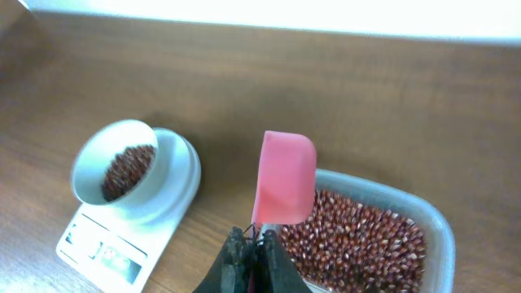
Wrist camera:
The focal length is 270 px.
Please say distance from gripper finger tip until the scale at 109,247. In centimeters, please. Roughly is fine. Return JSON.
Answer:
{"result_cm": 33}
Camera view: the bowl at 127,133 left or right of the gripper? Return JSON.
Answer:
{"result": "left"}
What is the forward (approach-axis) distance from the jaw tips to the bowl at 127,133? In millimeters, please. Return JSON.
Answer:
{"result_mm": 272}
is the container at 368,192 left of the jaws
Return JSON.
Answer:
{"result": false}
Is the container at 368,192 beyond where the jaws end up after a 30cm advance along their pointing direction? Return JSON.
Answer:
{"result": false}
